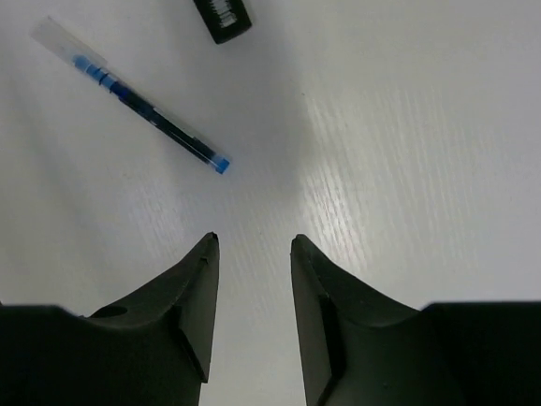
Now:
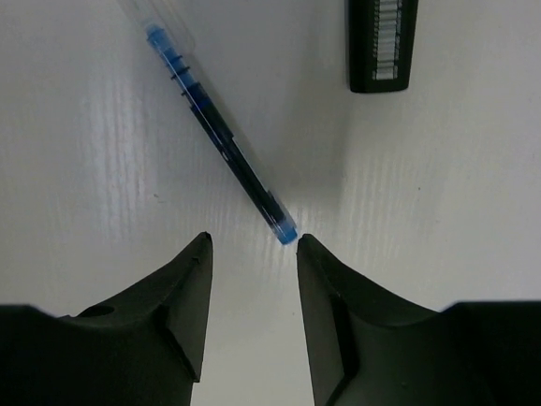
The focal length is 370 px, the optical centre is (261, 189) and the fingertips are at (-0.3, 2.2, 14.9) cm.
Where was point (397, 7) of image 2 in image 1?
out of view
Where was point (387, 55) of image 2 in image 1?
[223, 9]
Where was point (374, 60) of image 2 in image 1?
[216, 15]
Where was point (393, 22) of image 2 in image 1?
out of view
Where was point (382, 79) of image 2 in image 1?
[228, 25]
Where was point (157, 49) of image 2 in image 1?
[82, 69]
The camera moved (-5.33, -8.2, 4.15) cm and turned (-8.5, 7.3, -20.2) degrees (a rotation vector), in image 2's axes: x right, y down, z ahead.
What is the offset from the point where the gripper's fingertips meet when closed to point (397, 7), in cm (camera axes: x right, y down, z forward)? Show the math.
Same point in image 1: out of view, so can't triangulate
Depth ≈ 13.6 cm
Right of the camera = (x − centre x) × depth ÷ focal length = (397 − 261) × 13.6 ÷ 370 = 5.0 cm
Down from the camera = (y − centre y) × depth ÷ focal length = (7 − 189) × 13.6 ÷ 370 = -6.7 cm
Offset = (right, down, depth) − fingertips = (5.0, -6.7, 13.6) − (-0.3, 2.2, 14.9) = (5.3, -8.9, -1.3) cm
If I closed now, would that point be between the fingertips? no
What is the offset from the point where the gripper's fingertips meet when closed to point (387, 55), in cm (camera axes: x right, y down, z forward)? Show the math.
Same point in image 1: (223, 9)
Lens distortion: small
With the camera's turn undone = (223, 9) rotated by (8.5, -7.3, 20.2) degrees = (252, -77)
Disparity in x = 252 − 387 = -135 px
Pixels from centre = 252 − 261 = -9 px
Depth = (focal length × move right − pixels from centre × move ahead) ÷ disparity = (370 × (-5.33) − (-9) × 4.15) ÷ (-135) = (-1972.1 − (-37.35)) ÷ (-135) = -1934.75 ÷ (-135) = 14.3 cm
Right of the camera = (x − centre x) × depth ÷ focal length = (387 − 261) × 14.3 ÷ 370 = 4.9 cm
Down from the camera = (y − centre y) × depth ÷ focal length = (55 − 189) × 14.3 ÷ 370 = -5.2 cm
Offset = (right, down, depth) − fingertips = (4.9, -5.2, 14.3) − (-0.3, 2.2, 14.9) = (5.2, -7.4, -0.6) cm
If I closed now, would that point be between the fingertips? no
